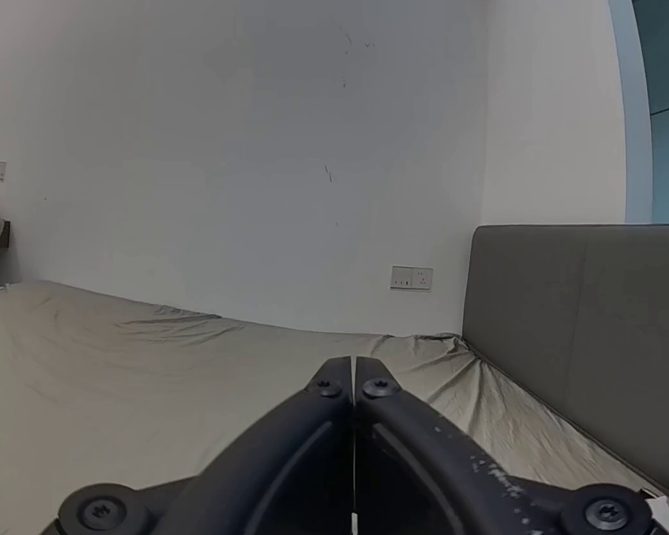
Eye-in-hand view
1. Quick one: depth of the spot at (120, 233)? (in m) A rough figure will do. Leave out the unit.
1.5
2. Quick one: depth of the spot at (291, 52)? (in m) A rough figure will do. Leave out the unit.
1.4
3. Quick one: depth of the spot at (474, 254)? (in m) A rough figure will do. Leave out the unit.
1.4
4. Quick one: depth of the spot at (137, 301)? (in m) A rough figure will do. Leave out the unit.
1.5
5. Quick one: depth of the spot at (356, 328)? (in m) A rough figure will do. Leave out the unit.
1.6
6. Quick one: depth of the spot at (537, 205)? (in m) A rough figure will do. Leave out the unit.
1.1
7. If you measured straight from the spot at (120, 233) to the spot at (426, 437) with a ruler, what would you get? (in m) A rough figure will do. Leave out the unit.
1.7
